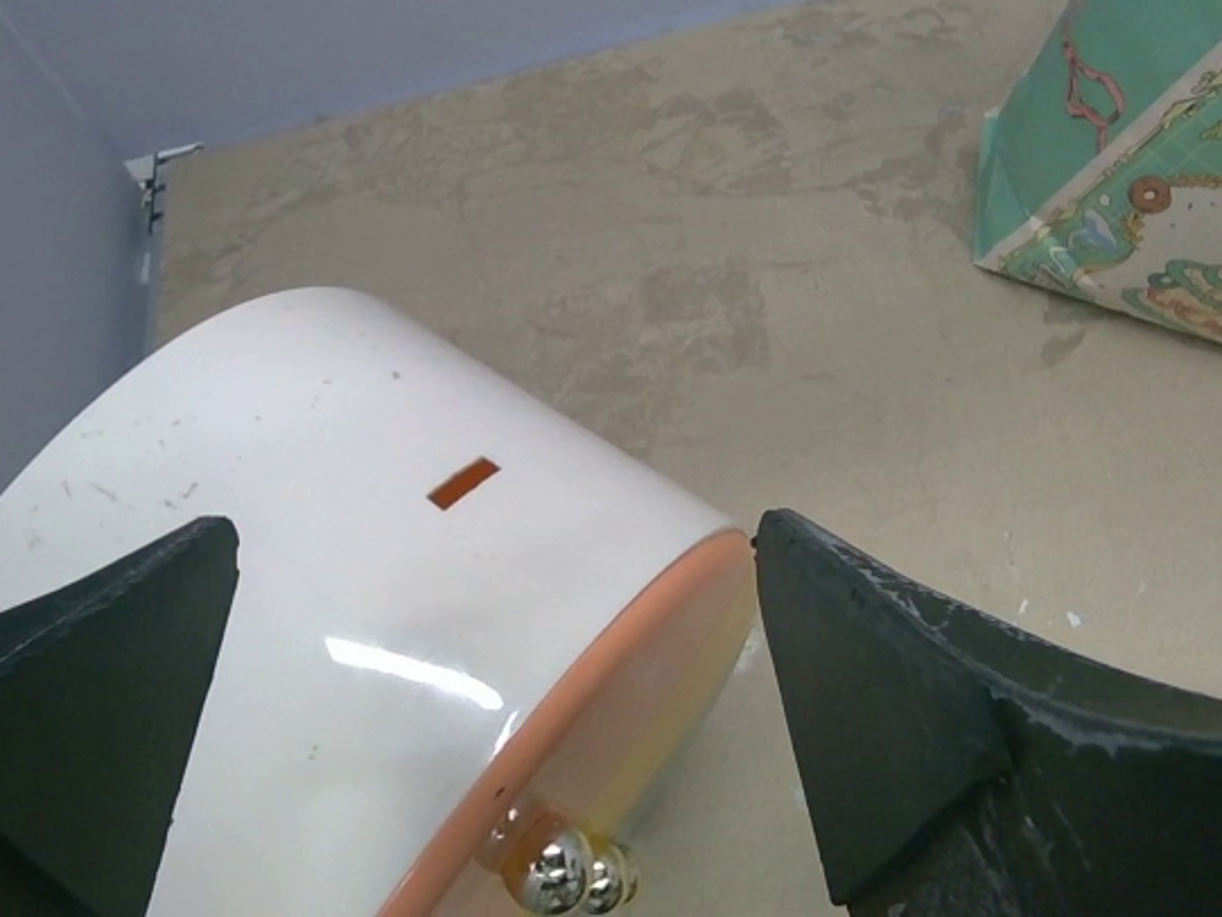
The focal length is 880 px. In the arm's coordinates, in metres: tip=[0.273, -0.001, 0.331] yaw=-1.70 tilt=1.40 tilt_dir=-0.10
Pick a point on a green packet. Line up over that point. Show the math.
Green packet: at (1114, 172)
Where the gripper would land: (551, 638)
Gap right in the picture ~ 0.253 m
Gap up in the picture ~ 0.245 m
Picture right, in the arm's axes = (cos(yaw), sin(yaw)) = (cos(-1.70), sin(-1.70)) = (-0.129, -0.992)
Picture up, in the arm's axes = (-sin(yaw), cos(yaw)) = (0.992, -0.129)
Move = gap right * picture right + gap up * picture up = 0.253 * (-0.129, -0.992) + 0.245 * (0.992, -0.129) = (0.210, -0.283) m
New position = tip + move = (0.273, -0.001) + (0.210, -0.283) = (0.483, -0.284) m
Distance to move = sqrt(0.210**2 + (-0.283)**2) = 0.352 m
Lined up before moving (within 0.02 m)? 0.352 >= 0.02, so no
